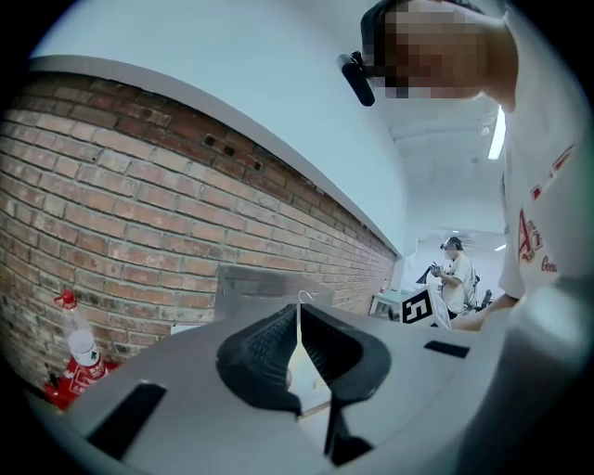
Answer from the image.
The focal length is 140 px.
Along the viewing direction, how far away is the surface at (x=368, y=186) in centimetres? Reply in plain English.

The surface at (x=368, y=186) is at a depth of 86.9 centimetres.

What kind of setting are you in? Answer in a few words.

Indoor room with a brick wall

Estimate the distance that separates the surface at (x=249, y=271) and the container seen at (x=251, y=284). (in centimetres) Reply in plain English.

The container seen at (x=251, y=284) lies at a distance from the surface at (x=249, y=271) of about 5.7 centimetres.

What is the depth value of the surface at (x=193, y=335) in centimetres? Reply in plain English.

From the viewpoint of this photo, the surface at (x=193, y=335) is 5.5 centimetres away.

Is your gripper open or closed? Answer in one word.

Closed

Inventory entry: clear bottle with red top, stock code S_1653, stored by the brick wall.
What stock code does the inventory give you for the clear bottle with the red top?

The stock code for the bottle is S_1653.

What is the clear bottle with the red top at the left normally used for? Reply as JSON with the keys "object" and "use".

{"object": "clear bottle with a red top", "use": "holding liquid"}

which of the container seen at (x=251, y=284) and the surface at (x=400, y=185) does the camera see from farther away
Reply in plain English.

Of the pair the container seen at (x=251, y=284) and the surface at (x=400, y=185), the one farther out is the surface at (x=400, y=185).

